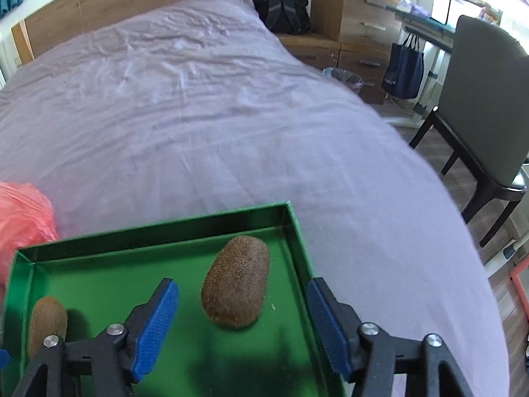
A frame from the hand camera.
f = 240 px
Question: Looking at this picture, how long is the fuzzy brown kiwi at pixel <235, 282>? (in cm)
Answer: about 6.8 centimeters

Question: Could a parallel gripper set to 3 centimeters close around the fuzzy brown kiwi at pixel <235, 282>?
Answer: no

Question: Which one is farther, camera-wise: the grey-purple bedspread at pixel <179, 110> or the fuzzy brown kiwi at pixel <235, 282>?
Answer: the grey-purple bedspread

